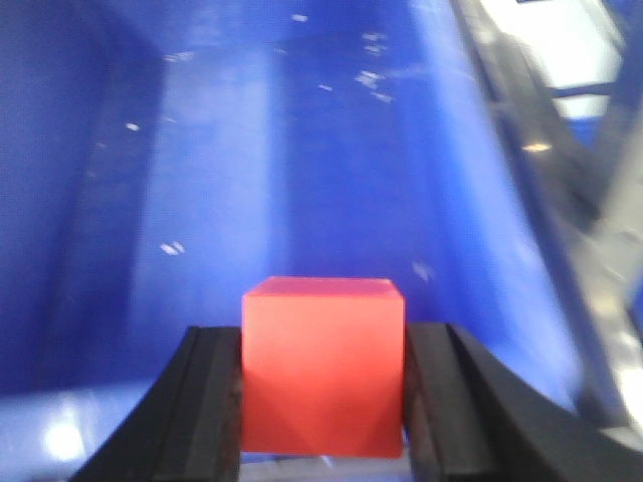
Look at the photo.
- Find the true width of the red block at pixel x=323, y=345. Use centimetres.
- From the image, the width of the red block at pixel x=323, y=345 is estimated at 3.3 cm.
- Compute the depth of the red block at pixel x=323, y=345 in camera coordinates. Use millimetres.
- The red block at pixel x=323, y=345 sits 103 mm from the camera.
